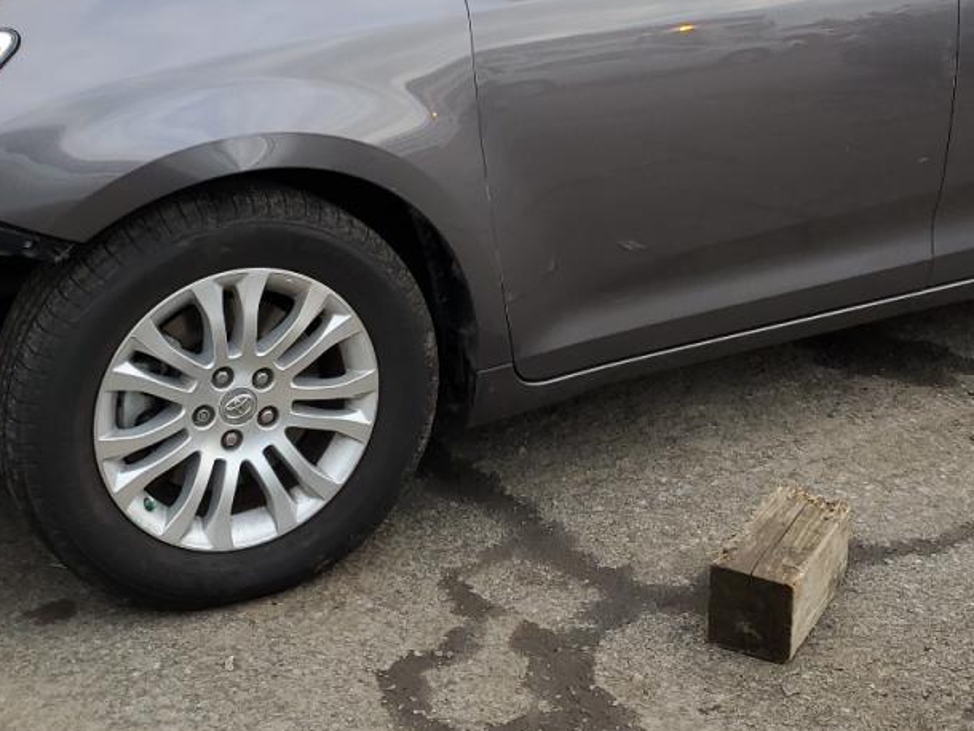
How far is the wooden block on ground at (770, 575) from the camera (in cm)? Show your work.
Endpoints: (817, 494), (738, 651)
Real size ≈ 31.3 cm
Apparent size = √((817 - 738)² + (651 - 494)²) = 176 px
Focal length ≈ 1630 px
Distance = focal length · real size / apparent size = 1630 · 31.3 / 176 = 289.9 cm
